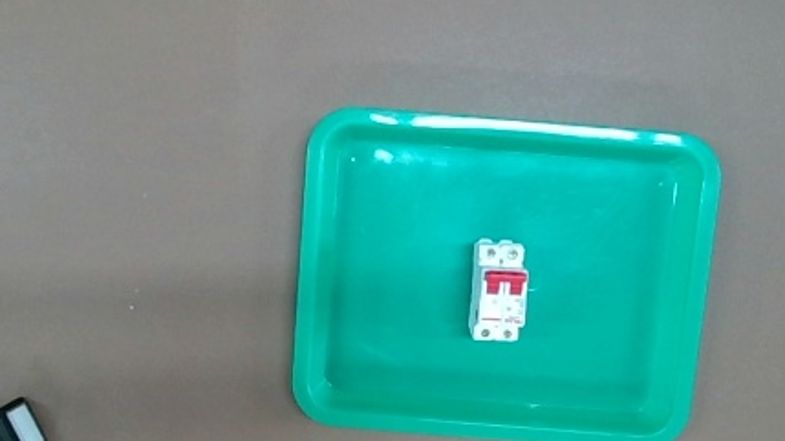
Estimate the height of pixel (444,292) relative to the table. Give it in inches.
Its height is 0.0 inches.
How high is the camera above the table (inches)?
It's 23.5 inches up.
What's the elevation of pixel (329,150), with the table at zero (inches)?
It's 0.6 inches up.
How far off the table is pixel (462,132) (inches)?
Its height is 0.7 inches.
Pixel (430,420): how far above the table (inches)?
Its height is 0.9 inches.
